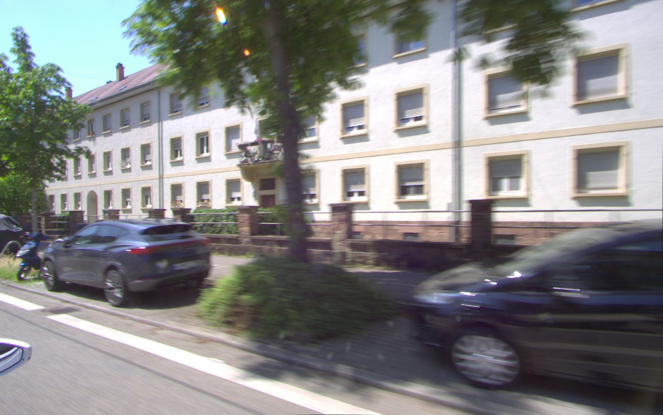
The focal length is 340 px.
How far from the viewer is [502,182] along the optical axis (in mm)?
12786

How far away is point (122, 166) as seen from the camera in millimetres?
26511

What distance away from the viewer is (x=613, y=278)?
382 centimetres

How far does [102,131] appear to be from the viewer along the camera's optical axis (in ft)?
92.6

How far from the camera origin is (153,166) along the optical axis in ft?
79.9

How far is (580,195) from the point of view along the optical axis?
37.1 ft

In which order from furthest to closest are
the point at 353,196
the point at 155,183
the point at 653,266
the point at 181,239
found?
the point at 155,183 → the point at 353,196 → the point at 181,239 → the point at 653,266

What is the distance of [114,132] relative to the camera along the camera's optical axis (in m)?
27.2

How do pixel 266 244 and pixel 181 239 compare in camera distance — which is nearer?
pixel 181 239

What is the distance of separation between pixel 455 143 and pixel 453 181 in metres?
1.48

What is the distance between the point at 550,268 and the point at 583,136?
11.1 metres

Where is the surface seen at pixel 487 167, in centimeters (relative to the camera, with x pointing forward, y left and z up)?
(1286, -589, 170)

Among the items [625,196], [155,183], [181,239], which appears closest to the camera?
[181,239]

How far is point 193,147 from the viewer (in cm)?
2196

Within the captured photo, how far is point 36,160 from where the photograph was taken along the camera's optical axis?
1004cm

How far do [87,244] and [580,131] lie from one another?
1432 centimetres

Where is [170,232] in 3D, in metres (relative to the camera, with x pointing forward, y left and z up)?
(6.44, 3.07, -0.35)

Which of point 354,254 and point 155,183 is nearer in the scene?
point 354,254

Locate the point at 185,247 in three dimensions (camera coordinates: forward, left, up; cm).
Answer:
(653, 281, -62)

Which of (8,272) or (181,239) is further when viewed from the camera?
(8,272)

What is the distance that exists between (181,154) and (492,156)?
1998cm

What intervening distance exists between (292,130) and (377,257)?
448 centimetres

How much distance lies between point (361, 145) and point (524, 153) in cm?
662
